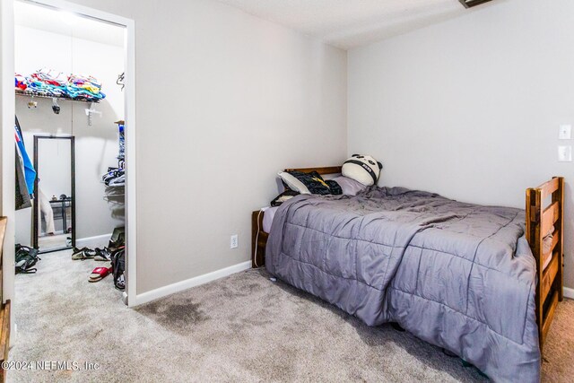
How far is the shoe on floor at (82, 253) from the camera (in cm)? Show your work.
Edges: (71, 254), (96, 253)
Physical size ≈ 25.6 cm
Size in pixels = √((96 − 71)² + (254 − 253)²) = 25 px
Focal length ≈ 310 px
Depth = focal length × physical size ÷ size in pixels = 310 × 25.6 ÷ 25 = 317.4 cm
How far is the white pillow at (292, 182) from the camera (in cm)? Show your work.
Edges: (280, 171), (308, 194)
Physical size ≈ 33.1 cm
Size in pixels = √((308 − 280)² + (194 − 171)²) = 36 px
Depth = focal length × physical size ÷ size in pixels = 310 × 33.1 ÷ 36 = 285.0 cm
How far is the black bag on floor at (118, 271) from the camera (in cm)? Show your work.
Edges: (120, 247), (121, 290)
Physical size ≈ 34.5 cm
Size in pixels = √((121 − 120)² + (290 − 247)²) = 43 px
Depth = focal length × physical size ÷ size in pixels = 310 × 34.5 ÷ 43 = 248.7 cm
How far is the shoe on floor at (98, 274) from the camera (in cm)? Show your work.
Edges: (88, 281), (111, 268)
Physical size ≈ 22.9 cm
Size in pixels = √((111 − 88)² + (281 − 268)²) = 26 px
Depth = focal length × physical size ÷ size in pixels = 310 × 22.9 ÷ 26 = 273.0 cm
